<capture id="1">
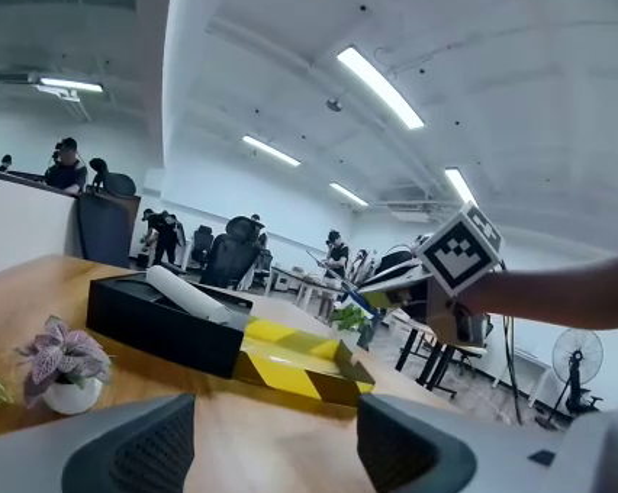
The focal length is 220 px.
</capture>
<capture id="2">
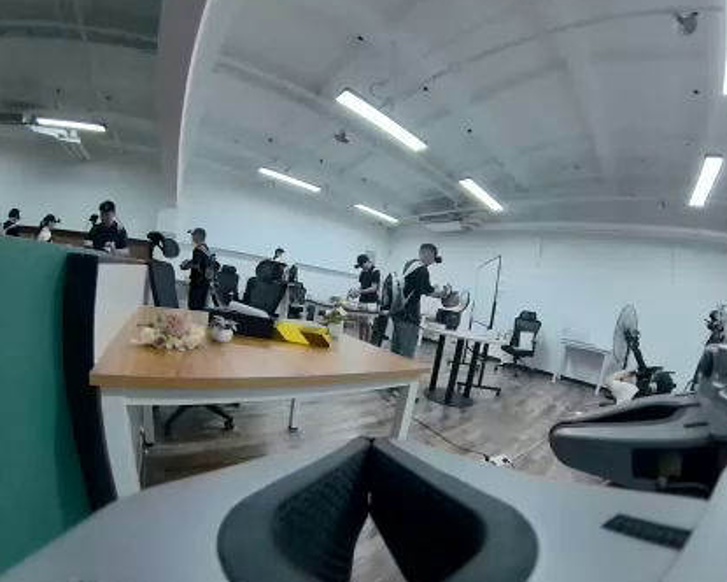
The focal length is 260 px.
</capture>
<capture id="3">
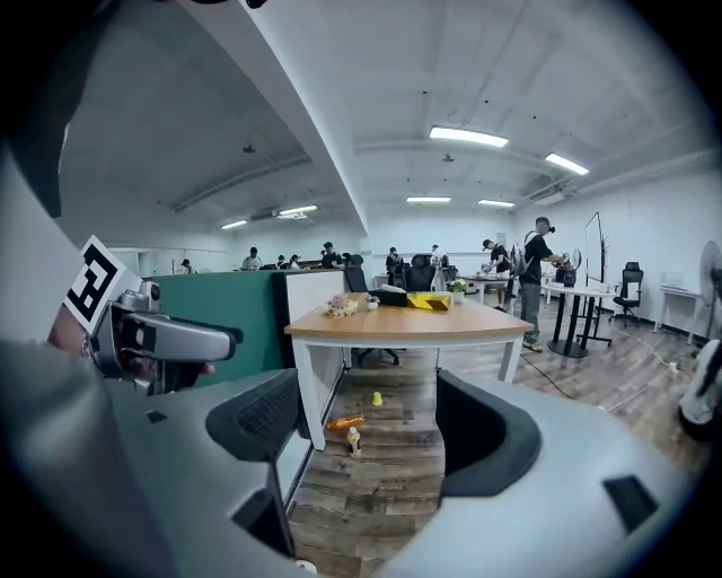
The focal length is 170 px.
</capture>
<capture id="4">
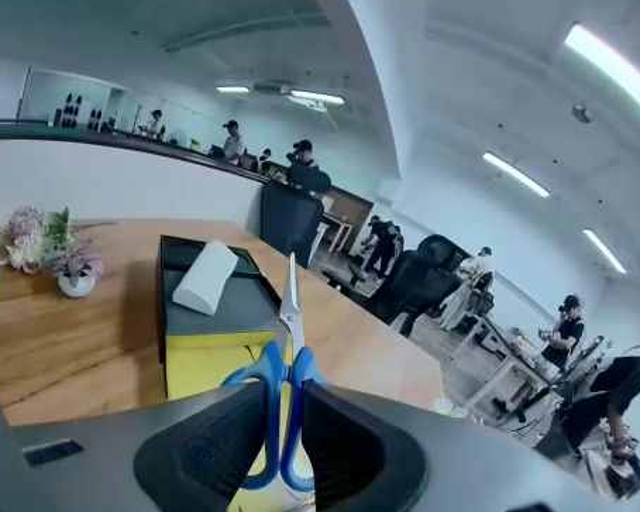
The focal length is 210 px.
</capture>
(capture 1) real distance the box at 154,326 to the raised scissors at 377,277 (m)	0.34
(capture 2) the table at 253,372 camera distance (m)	0.57
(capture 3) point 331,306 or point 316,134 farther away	point 316,134
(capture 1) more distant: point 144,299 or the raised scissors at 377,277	raised scissors at 377,277
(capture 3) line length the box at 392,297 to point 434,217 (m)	5.21
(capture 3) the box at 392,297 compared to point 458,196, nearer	box at 392,297
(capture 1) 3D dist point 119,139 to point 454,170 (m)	5.83
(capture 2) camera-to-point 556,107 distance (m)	2.65
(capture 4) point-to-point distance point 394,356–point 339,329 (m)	0.17
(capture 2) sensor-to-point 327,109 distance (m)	3.34
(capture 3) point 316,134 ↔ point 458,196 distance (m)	5.33
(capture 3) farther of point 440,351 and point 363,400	point 440,351
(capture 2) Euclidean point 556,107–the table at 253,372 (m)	4.31
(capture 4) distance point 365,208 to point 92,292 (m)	5.04
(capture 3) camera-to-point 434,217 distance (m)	5.07
